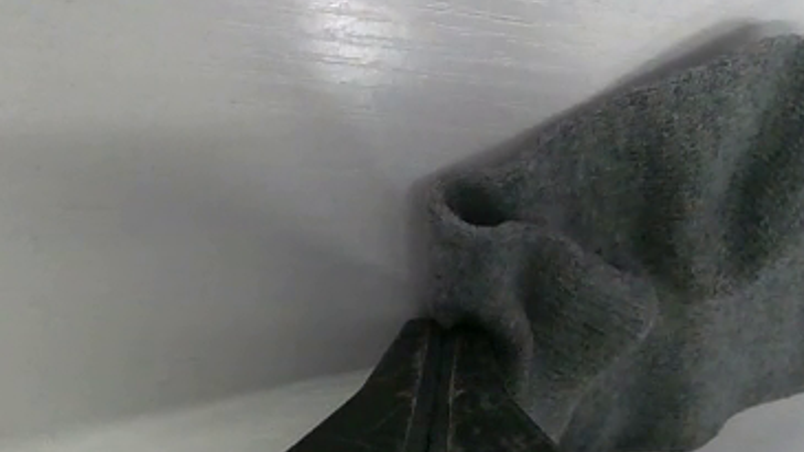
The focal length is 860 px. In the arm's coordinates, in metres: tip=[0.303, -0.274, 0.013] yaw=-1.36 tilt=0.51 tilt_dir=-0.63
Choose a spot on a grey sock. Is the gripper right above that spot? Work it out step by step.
Grey sock: pixel (776, 221)
Where the gripper would land: (439, 332)
Error right in the image ≈ 0.059 m
Error up in the image ≈ 0.015 m
Image right, in the arm's axes = (cos(yaw), sin(yaw)) = (cos(-1.36), sin(-1.36)) = (0.209, -0.978)
Image up, in the arm's axes = (-sin(yaw), cos(yaw)) = (0.978, 0.209)
Move = error right * image right + error up * image up = 0.059 * (0.209, -0.978) + 0.015 * (0.978, 0.209) = (0.027, -0.055) m
Goal = tip + move = (0.303, -0.274) + (0.027, -0.055) = (0.330, -0.329) m
Length of the move = sqrt(0.027^2 + (-0.055)^2) = 0.061 m
Lined up (within 0.02 m)? 0.061 >= 0.02, so no
